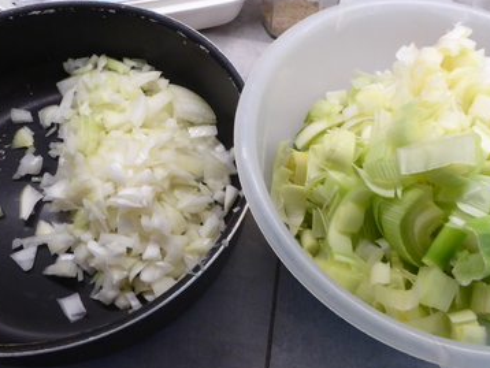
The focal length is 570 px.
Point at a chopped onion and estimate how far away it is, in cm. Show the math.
Position in the image: (127, 181)
Opposite edges: (127, 60), (130, 307)
Apparent span = √((130 - 127)² + (307 - 60)²) = 247 px
Physical span ≈ 17.3 cm
Distance = focal length · physical span / apparent span = 570 · 17.3 / 247 = 39.9 cm
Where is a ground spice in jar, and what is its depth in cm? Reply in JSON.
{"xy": [288, 12], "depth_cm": 49.7}
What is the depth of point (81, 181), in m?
0.397
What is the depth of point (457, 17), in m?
0.407
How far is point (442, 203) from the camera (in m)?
0.330
